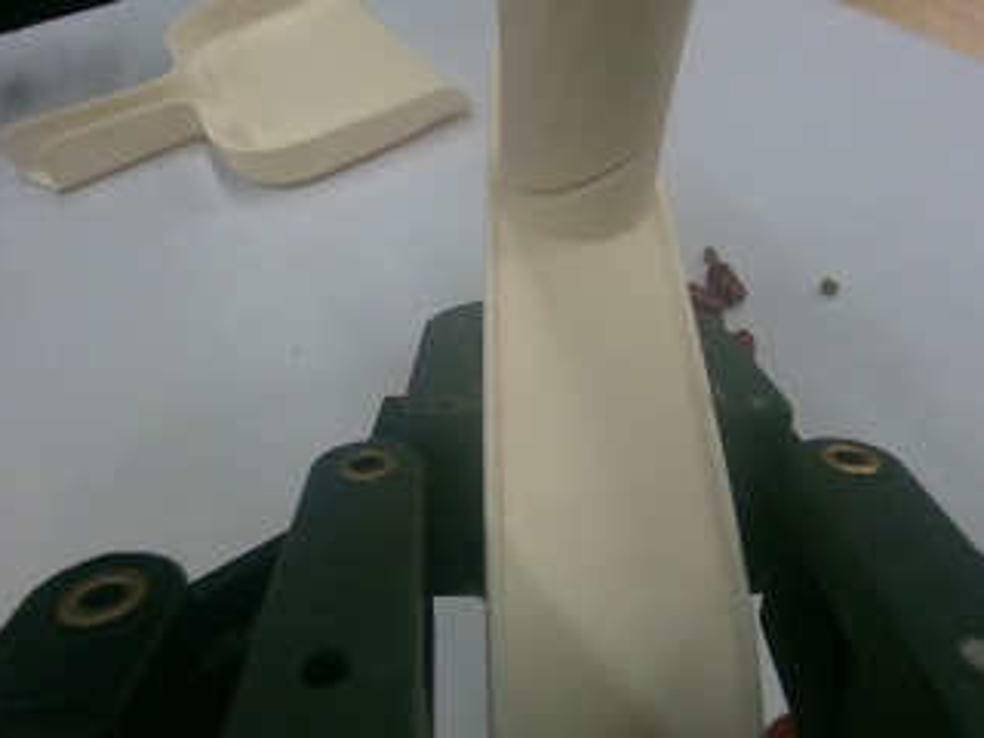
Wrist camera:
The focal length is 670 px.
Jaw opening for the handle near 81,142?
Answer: Probably around 0.032 m.
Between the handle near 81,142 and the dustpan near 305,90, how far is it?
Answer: They're about 0.099 m apart.
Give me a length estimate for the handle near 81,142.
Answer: About 0.084 m.
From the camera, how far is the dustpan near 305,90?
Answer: Depth: 0.319 m.
